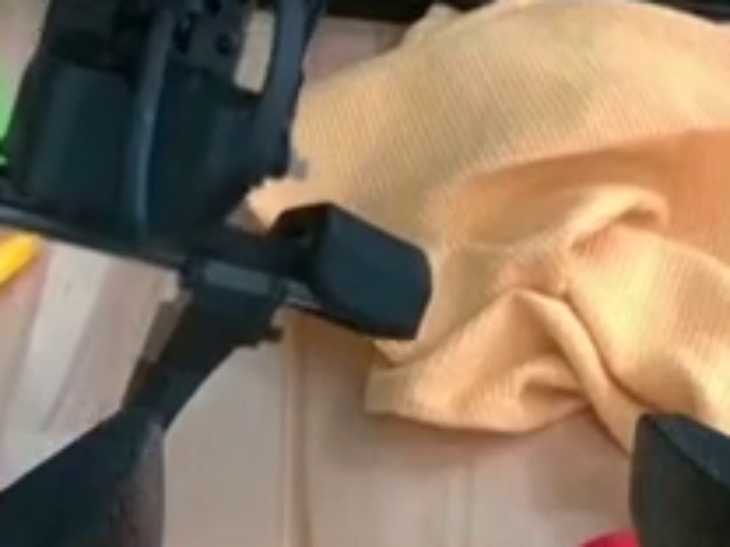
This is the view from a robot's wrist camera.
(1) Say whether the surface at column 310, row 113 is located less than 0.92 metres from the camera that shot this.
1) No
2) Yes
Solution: 2
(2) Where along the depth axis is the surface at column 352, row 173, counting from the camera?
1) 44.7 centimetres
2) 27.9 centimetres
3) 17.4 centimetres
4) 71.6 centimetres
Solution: 1
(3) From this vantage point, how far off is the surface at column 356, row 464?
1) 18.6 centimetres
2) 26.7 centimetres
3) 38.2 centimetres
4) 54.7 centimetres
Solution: 3
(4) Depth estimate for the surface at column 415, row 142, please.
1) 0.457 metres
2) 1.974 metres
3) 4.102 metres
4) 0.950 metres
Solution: 1
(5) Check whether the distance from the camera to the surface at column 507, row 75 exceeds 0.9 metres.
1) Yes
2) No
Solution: 2
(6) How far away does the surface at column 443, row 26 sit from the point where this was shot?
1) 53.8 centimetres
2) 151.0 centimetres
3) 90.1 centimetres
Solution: 1
